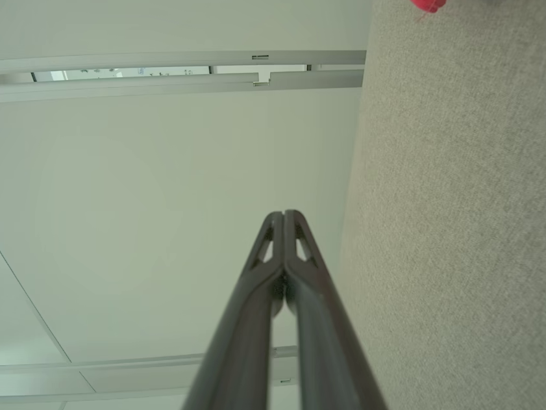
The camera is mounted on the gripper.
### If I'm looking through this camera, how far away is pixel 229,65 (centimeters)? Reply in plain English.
The range from the camera to pixel 229,65 is 67.3 centimeters.

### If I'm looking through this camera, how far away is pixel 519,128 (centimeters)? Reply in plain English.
The range from the camera to pixel 519,128 is 14.9 centimeters.

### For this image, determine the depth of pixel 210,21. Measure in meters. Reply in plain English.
The estimated depth of pixel 210,21 from the camera is 0.625 meters.

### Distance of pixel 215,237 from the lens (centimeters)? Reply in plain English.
The range from the camera to pixel 215,237 is 92.4 centimeters.

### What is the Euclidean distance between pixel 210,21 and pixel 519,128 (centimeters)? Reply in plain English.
In the real scene, pixel 210,21 and pixel 519,128 are separated by 62.8 centimeters, point to point.

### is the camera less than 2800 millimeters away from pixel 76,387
Yes

